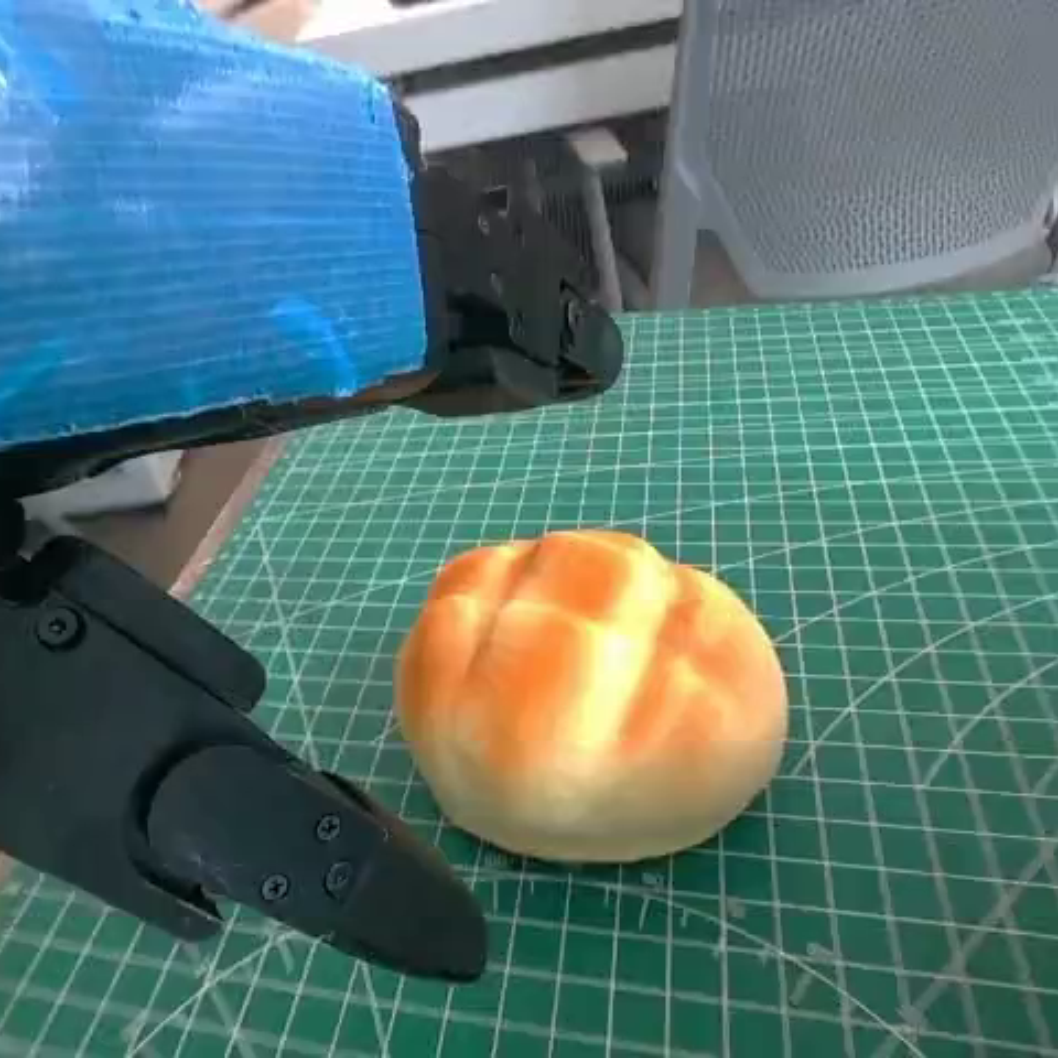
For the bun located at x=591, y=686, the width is 8 cm.
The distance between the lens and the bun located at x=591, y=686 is 15 cm.
